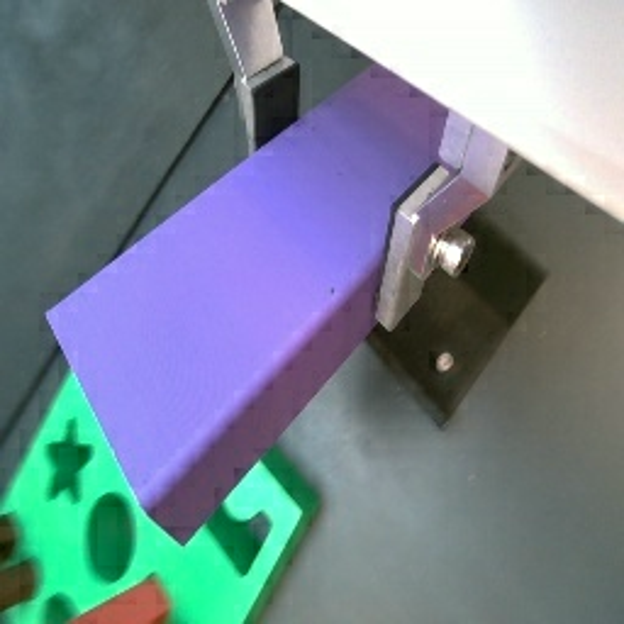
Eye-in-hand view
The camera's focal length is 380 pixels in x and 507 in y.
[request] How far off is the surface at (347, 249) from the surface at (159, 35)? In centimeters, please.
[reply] around 33.7 centimeters
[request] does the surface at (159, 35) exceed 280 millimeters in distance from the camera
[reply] yep
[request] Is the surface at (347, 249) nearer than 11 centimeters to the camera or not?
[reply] nope
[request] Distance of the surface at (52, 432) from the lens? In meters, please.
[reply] around 0.346 meters
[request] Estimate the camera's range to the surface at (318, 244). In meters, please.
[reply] around 0.136 meters
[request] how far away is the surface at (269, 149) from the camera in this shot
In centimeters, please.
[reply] around 15.9 centimeters
